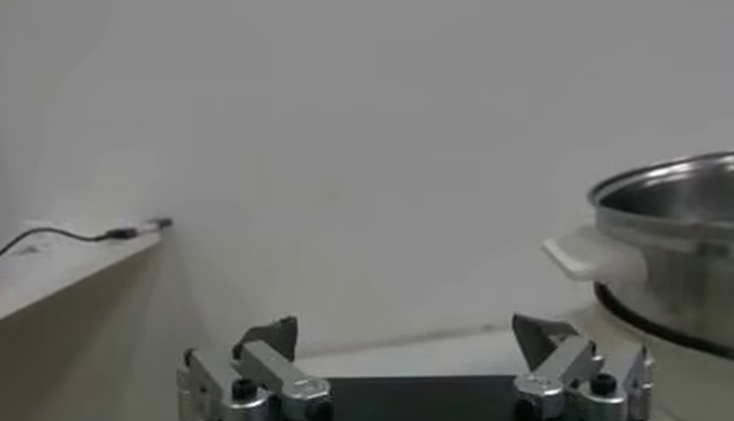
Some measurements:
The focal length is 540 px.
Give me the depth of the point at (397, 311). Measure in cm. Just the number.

74.3

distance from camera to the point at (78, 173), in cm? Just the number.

74.8

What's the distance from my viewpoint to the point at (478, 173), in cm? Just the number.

70.2

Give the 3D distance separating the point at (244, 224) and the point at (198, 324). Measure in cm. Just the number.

16.1

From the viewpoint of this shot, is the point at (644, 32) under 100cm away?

Yes

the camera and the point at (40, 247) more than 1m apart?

No

